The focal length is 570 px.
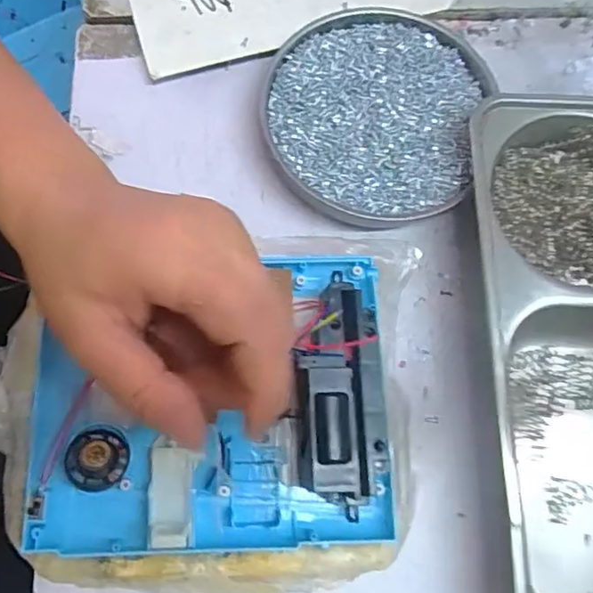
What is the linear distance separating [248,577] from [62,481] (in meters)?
0.09

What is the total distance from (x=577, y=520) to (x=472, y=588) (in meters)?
0.06

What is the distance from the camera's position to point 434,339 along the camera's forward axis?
0.33 m

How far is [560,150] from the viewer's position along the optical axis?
336 millimetres

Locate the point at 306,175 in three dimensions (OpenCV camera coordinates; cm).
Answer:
(0.4, -7.0, 32.5)

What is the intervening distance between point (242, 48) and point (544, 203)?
20.1 cm

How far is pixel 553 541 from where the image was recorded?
0.992ft

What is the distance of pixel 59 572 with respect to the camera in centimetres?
25.1

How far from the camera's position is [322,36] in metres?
0.34

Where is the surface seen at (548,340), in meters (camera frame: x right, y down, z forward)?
(0.131, 0.022, 0.317)

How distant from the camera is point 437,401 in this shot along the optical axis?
0.32 meters

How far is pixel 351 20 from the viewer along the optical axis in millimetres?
348

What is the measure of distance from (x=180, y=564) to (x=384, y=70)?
290 millimetres

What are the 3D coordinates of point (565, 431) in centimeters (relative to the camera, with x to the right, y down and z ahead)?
(13.8, 6.9, 31.5)

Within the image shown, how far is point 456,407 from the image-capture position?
1.045 ft

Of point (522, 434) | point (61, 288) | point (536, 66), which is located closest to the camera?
point (61, 288)

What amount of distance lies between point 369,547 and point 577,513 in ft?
0.39

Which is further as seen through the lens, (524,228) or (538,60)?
(538,60)

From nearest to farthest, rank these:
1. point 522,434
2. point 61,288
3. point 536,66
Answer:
1. point 61,288
2. point 522,434
3. point 536,66

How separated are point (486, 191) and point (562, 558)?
0.622ft

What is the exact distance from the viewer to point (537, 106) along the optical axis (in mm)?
325

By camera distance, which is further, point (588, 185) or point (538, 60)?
point (538, 60)
